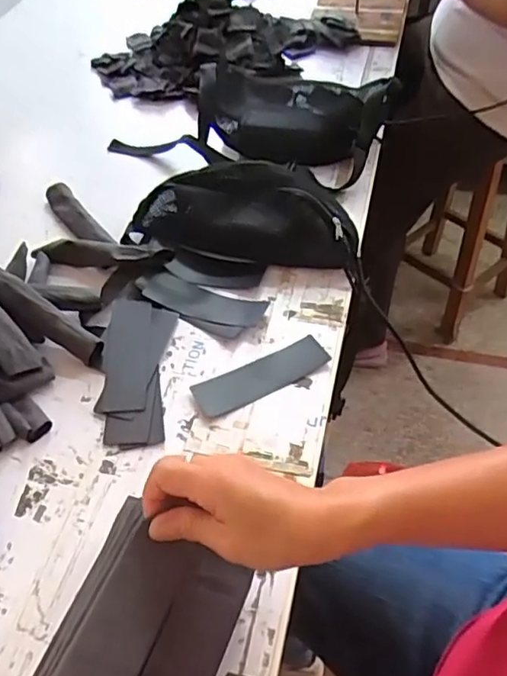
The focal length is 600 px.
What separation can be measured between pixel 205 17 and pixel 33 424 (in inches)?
31.34

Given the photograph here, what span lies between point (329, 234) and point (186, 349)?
21.9cm

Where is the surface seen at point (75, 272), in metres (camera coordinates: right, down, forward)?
(-0.227, -0.083, 0.749)

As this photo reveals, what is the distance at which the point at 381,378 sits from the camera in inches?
63.11

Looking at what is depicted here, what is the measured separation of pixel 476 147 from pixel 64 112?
2.541 feet

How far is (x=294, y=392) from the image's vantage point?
61.9 cm

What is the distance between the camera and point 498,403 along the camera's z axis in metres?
1.56

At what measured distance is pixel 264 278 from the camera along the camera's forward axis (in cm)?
73.3

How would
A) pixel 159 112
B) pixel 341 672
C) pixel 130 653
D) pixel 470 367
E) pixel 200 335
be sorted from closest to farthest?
pixel 130 653 → pixel 341 672 → pixel 200 335 → pixel 159 112 → pixel 470 367

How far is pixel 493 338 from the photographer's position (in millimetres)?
1697

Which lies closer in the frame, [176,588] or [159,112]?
[176,588]

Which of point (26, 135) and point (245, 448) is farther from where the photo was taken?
point (26, 135)

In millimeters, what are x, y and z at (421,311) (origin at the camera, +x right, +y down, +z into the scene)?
(481, -75, 1728)

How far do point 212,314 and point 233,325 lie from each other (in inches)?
1.28

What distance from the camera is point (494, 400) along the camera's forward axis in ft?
5.14

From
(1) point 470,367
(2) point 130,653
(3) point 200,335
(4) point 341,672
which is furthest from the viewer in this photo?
(1) point 470,367

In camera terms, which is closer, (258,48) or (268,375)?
(268,375)

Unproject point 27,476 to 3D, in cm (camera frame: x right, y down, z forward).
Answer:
(-21.7, 13.2, 56.1)

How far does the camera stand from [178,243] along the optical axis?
2.473 feet

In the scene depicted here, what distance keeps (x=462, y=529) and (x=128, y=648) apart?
0.746ft

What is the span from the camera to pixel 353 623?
1.805 feet

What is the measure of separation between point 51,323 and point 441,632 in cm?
49.0

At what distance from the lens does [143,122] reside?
1014 mm
